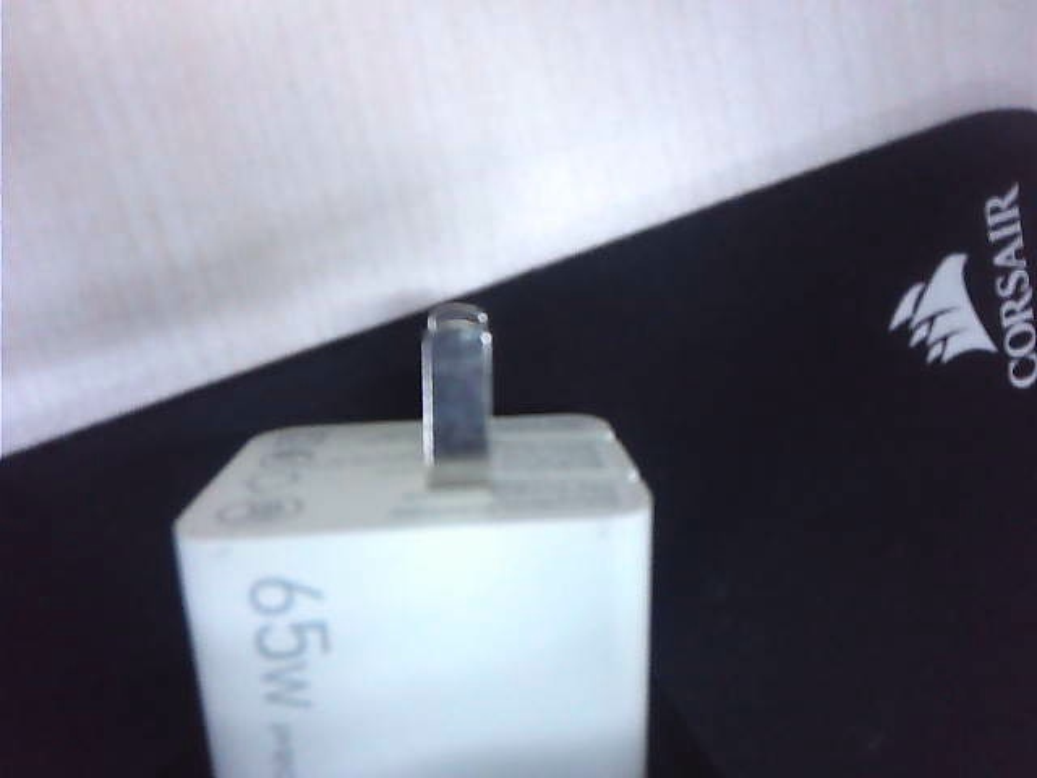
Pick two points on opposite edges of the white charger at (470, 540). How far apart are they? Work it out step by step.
Actual size ≈ 4.8 cm
Edges: (177, 540), (650, 540)
Apparent size = 650 − 177 = 473 px
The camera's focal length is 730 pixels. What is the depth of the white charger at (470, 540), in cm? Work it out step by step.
Depth = focal length × actual size ÷ apparent size = 730 × 4.8 ÷ 473 = 7.4 cm
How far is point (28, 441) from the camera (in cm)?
10.1
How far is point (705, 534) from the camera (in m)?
0.12
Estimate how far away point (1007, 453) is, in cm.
13.2
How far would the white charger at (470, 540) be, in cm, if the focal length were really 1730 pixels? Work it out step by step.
Depth = focal length × actual size ÷ apparent size = 1730 × 4.8 ÷ 473 = 17.6 cm
